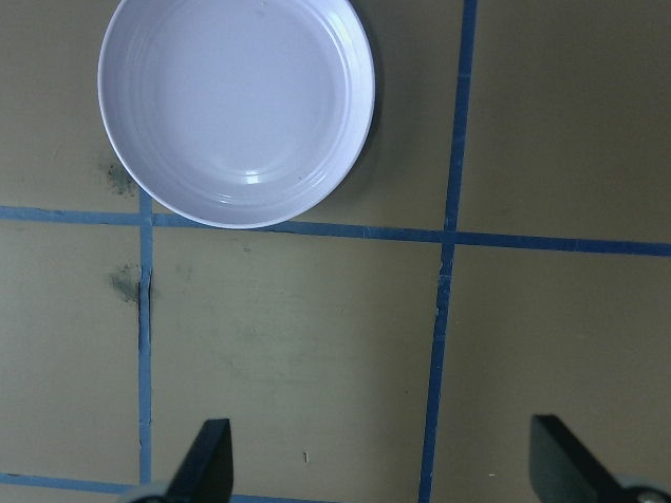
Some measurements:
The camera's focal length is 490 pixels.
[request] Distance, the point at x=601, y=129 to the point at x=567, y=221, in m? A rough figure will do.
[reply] 0.07 meters
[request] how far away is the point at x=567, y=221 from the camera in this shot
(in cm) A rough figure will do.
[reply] 37 centimeters
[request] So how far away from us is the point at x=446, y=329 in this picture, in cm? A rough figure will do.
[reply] 39 centimeters
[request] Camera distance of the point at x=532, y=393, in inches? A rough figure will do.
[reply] 16 inches
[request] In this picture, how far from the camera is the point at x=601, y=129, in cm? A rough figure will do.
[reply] 36 centimeters
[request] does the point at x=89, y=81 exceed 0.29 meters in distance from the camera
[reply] yes
